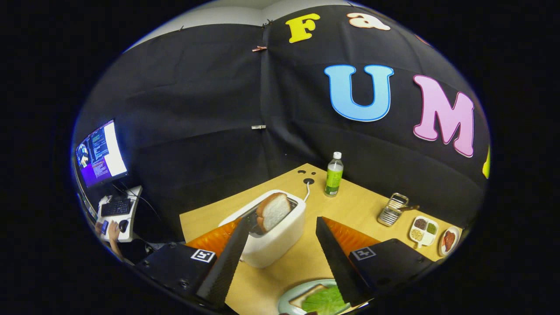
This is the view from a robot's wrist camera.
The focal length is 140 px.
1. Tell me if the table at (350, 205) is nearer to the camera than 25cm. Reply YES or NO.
NO
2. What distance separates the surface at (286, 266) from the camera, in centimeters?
28.1
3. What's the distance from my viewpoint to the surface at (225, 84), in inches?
27.7
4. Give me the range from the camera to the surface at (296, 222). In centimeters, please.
27.9
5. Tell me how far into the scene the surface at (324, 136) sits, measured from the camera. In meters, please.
0.721
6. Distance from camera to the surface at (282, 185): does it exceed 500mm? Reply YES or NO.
YES
